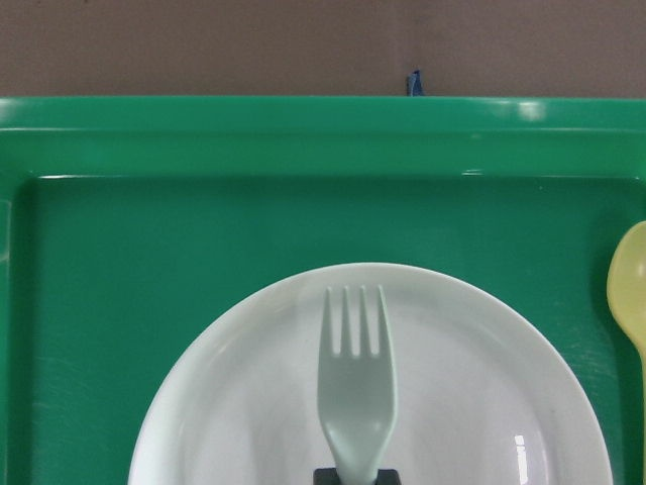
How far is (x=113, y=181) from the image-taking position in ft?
0.680

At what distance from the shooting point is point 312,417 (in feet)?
0.649

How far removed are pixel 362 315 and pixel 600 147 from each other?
12.4 cm

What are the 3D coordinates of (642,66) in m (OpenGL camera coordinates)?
(0.155, 0.087, -0.227)

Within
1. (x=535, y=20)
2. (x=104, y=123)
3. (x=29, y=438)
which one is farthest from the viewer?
(x=535, y=20)

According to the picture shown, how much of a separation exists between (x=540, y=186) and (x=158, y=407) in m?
0.189

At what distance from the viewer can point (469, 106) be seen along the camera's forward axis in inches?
7.20

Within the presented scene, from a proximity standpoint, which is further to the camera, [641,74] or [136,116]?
[641,74]

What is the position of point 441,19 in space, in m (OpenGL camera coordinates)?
(0.056, 0.107, -0.224)

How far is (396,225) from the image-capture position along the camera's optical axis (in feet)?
0.695

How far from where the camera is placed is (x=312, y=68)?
21.9 cm

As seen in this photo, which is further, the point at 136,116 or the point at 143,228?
the point at 143,228

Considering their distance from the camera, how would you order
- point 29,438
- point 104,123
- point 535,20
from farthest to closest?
point 535,20 → point 29,438 → point 104,123

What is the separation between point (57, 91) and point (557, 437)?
26.8cm

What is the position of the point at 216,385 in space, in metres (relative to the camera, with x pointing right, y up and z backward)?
(-0.044, -0.058, -0.194)

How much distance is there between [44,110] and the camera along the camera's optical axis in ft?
0.577

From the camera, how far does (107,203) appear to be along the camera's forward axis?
20.7cm

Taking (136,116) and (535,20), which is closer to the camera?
(136,116)

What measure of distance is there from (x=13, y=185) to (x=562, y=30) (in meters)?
0.262

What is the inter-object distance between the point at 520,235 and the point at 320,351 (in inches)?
4.20

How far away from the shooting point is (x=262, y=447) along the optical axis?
0.196 meters

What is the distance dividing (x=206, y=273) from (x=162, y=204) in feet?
0.119

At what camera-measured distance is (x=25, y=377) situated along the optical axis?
199 mm
